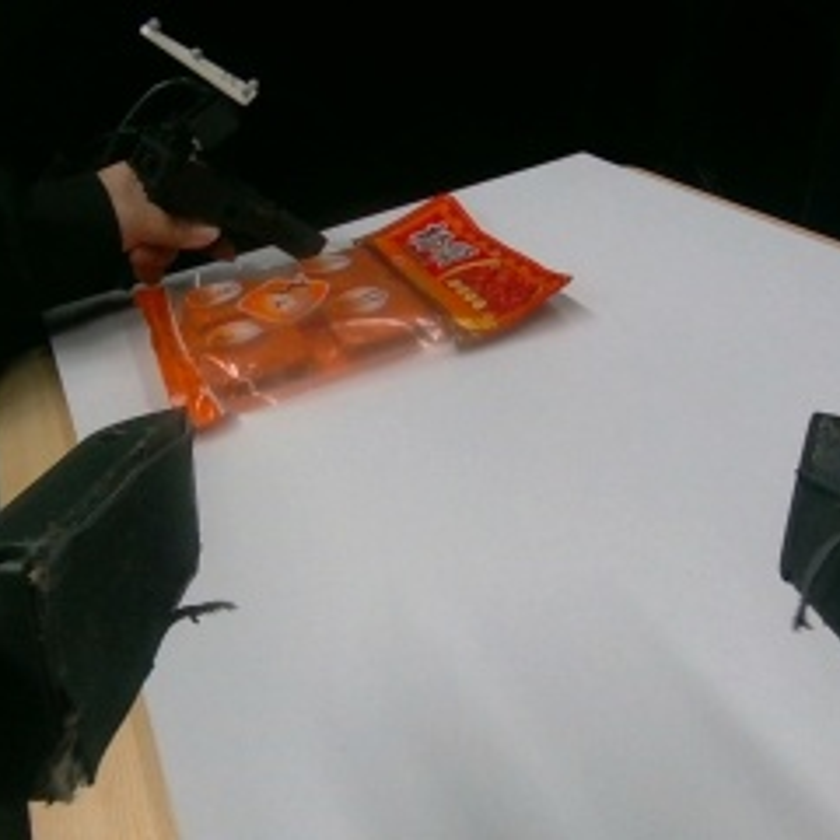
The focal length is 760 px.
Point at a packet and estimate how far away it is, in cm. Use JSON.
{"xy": [264, 330], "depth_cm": 46.7}
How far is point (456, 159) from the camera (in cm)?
143.2
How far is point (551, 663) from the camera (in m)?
0.282
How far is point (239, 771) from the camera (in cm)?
26.2
